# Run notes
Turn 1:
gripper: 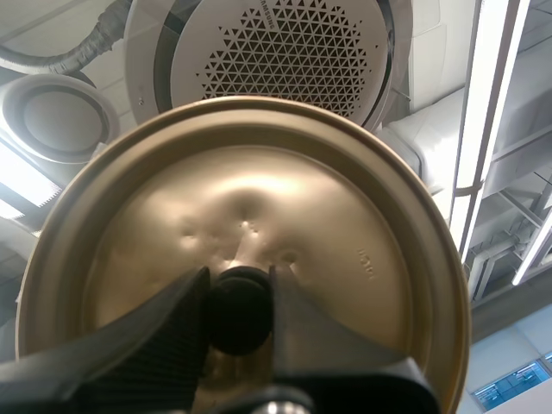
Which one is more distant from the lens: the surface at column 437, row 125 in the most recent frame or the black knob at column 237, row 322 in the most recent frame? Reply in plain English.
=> Looks like the surface at column 437, row 125 in the most recent frame.
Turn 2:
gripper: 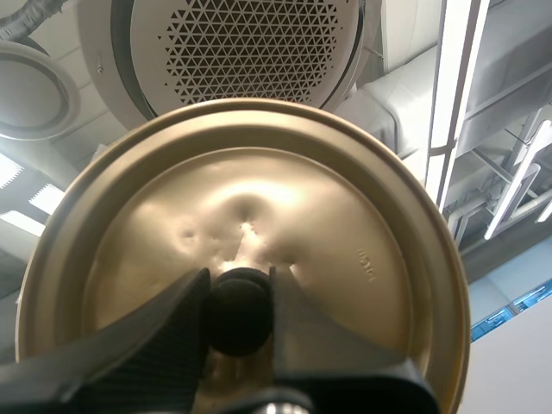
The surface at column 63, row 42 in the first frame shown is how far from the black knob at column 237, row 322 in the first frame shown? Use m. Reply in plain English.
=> 1.82 m
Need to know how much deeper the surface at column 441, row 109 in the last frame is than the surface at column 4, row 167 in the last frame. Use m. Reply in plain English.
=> 0.70 m, approximately.
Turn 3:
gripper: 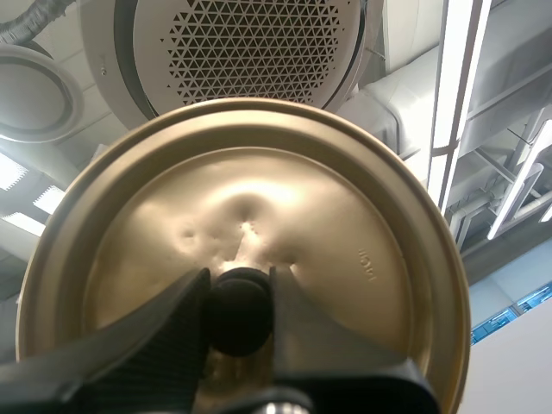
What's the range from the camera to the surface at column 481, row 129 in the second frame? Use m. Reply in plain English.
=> It's roughly 2.28 m from the lens.
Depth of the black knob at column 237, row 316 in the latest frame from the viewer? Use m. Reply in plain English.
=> Around 0.12 m.
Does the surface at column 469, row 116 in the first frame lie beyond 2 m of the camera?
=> No.
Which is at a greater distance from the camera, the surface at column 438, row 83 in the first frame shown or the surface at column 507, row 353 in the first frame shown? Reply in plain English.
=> Probably the surface at column 507, row 353 in the first frame shown.
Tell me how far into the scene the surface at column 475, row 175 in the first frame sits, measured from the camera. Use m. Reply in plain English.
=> About 1.84 m from the camera.
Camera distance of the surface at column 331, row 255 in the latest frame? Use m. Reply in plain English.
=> The depth is 0.15 m.
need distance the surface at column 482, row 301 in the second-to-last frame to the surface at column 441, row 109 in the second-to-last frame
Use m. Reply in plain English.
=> Somewhere around 3.97 m.
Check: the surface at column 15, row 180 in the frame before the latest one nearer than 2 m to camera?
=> Yes.
